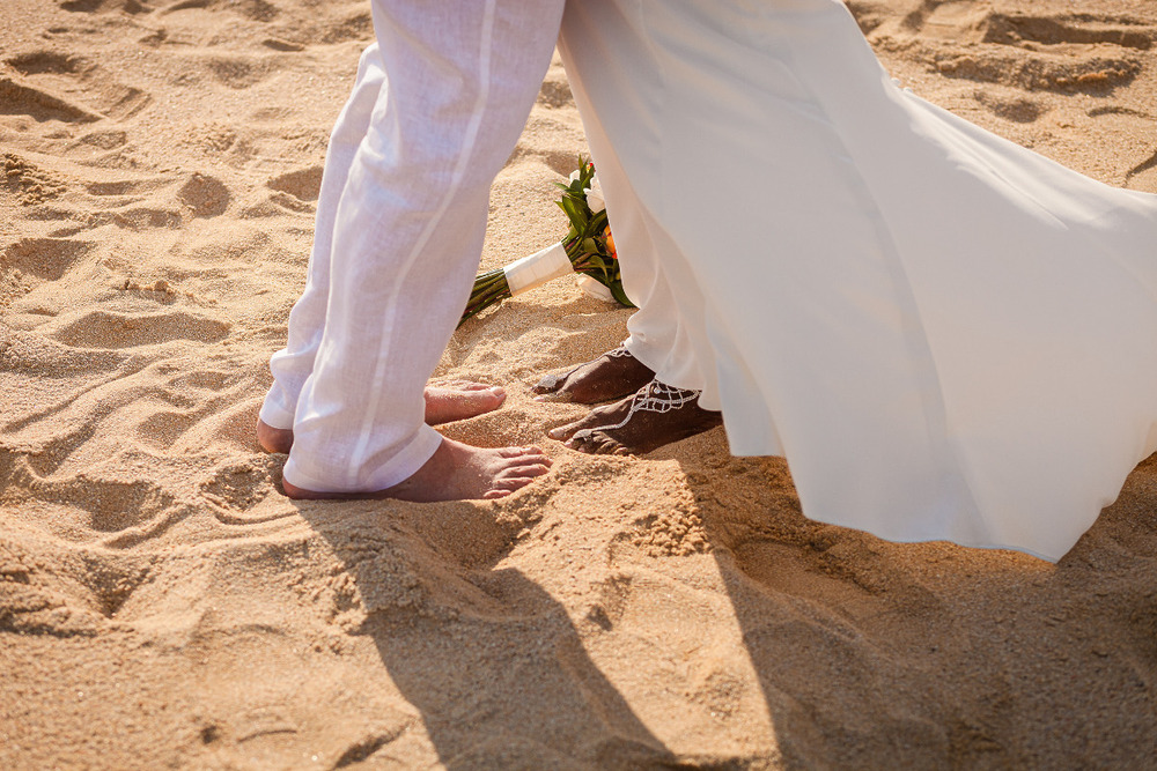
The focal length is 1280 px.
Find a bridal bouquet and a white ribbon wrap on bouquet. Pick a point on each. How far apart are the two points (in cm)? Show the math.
Bridal bouquet: at (565, 253), depth ≈ 138.7 cm
White ribbon wrap on bouquet: at (538, 269), depth ≈ 139.7 cm
Offset in the image plane ≈ 3.4 cm
Depth offset = 139.7 − 138.7 = 1.0 cm
Distance = √(offset in the image plane² + depth offset²) = √(3.4² + 1.0²) = 3.5 cm
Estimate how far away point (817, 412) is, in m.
0.987
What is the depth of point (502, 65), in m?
0.896
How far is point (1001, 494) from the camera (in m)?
1.002
